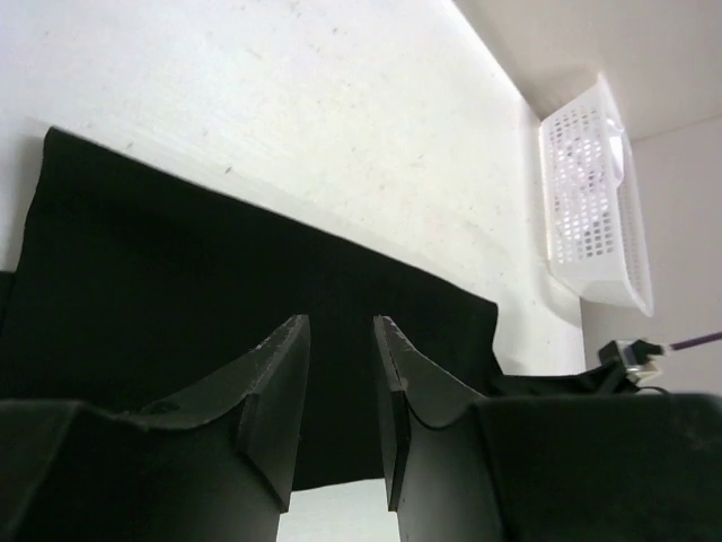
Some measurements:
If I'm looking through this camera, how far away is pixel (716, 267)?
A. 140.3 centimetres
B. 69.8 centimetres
B
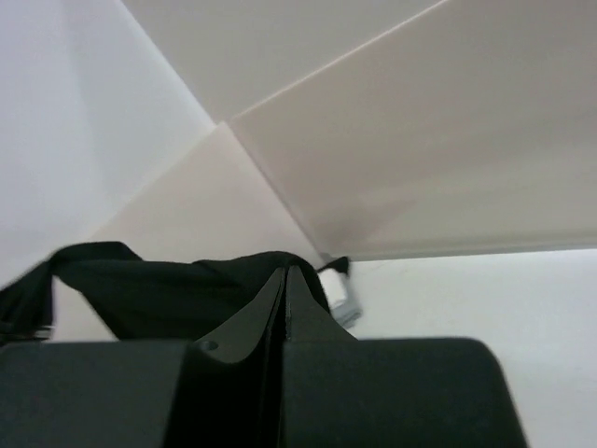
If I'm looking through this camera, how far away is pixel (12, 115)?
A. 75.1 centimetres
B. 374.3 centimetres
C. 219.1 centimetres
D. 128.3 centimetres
A
